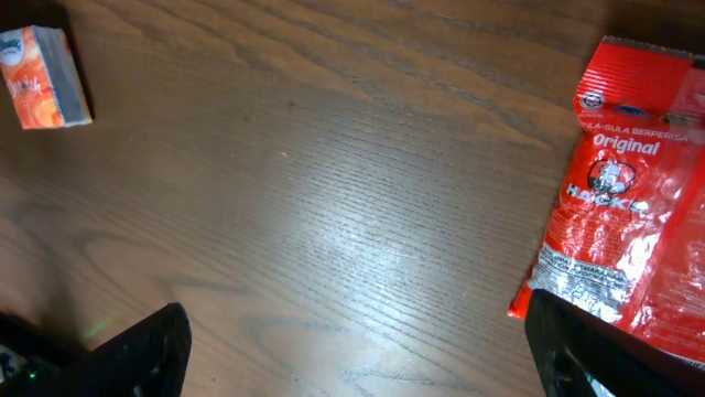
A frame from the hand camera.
the red snack bag at x=620, y=264 left/right of gripper ... Right
fingertip centering move for the small orange packet at x=38, y=66 ... 0.237 m left / 0.049 m up
